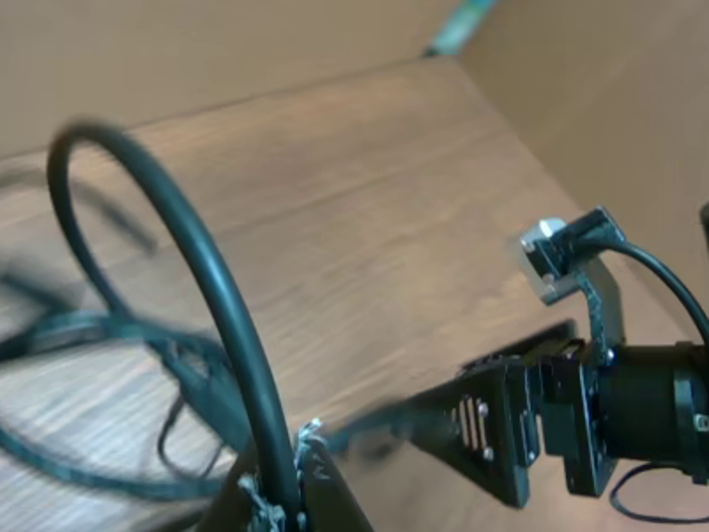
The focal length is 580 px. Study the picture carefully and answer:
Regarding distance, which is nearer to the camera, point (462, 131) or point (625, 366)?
point (625, 366)

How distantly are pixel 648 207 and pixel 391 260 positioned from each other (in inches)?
15.82

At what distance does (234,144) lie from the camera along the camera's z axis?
699 millimetres

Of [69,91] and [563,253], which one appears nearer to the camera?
[563,253]

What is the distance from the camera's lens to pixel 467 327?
712 mm

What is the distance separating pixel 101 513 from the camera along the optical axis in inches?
17.73

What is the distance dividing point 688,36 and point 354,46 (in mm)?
417

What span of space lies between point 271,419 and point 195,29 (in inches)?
22.98

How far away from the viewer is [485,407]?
0.928 ft

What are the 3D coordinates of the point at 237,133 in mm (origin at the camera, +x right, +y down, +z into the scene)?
(-147, -166, 709)

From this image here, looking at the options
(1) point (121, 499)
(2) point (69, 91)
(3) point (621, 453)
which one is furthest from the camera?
(2) point (69, 91)

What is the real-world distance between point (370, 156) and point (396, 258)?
160 mm

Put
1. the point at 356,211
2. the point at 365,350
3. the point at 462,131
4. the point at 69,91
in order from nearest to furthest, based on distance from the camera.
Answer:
the point at 69,91
the point at 365,350
the point at 356,211
the point at 462,131

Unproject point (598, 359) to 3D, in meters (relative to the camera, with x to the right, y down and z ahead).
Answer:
(0.120, 0.046, 0.298)

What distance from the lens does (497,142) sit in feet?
3.03

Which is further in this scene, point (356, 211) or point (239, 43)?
point (356, 211)

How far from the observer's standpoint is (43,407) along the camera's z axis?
1.537 ft

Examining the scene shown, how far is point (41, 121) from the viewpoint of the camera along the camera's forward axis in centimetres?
55.3

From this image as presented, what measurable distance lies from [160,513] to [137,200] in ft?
1.04

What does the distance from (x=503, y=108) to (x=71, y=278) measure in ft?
2.37

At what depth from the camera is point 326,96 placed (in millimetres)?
812

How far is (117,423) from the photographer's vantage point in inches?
19.22

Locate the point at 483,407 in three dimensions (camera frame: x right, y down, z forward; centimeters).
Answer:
(6.1, 6.8, 28.4)
